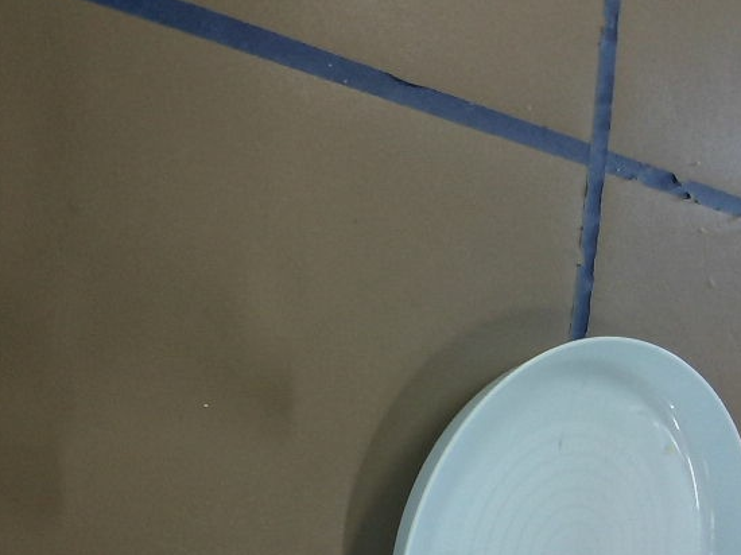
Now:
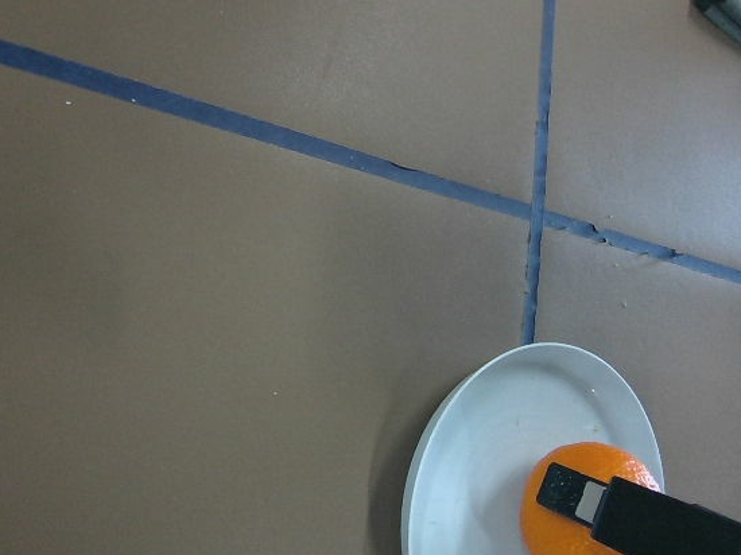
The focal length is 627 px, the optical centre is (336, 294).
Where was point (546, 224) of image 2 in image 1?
[609, 171]
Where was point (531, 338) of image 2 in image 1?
[583, 329]
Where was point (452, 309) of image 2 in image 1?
[472, 286]
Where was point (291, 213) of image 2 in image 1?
[236, 143]
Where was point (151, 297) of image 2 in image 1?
[9, 261]
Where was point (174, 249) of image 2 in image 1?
[48, 191]
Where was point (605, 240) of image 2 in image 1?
[689, 196]
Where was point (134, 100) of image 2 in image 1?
out of view
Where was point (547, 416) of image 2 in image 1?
[602, 435]
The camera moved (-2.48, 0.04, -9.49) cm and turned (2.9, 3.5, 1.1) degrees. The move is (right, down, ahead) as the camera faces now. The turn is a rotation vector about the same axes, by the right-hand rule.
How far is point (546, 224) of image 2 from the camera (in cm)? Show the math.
Match in image 1: (609, 171)
Lens distortion: small
Corrected for the turn = (609, 171) rotated by (-2.9, -3.5, -1.1) degrees = (560, 202)
Parallax in y = 202 - 224 = -22 px
Pixels from centre = 202 - 294 = -92 px
Depth = (focal length · move down - pixels from centre · move ahead) / parallax = (627 · 0.04 - (-92) · (-9.49)) / (-22) = (25.08 - 873.08) / (-22) = -848 / (-22) = 38.5 cm
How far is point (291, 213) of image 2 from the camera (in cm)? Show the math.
Match in image 1: (236, 143)
Lens distortion: small
Corrected for the turn = (236, 143) rotated by (-2.9, -3.5, -1.1) degrees = (195, 177)
Parallax in x = 195 - 291 = -96 px
Pixels from centre = 195 - 336 = -141 px
Depth = (focal length · move right - pixels from centre · move ahead) / parallax = (627 · (-2.48) - (-141) · (-9.49)) / (-96) = (-1554.96 - 1338.09) / (-96) = -2893.05 / (-96) = 30.1 cm
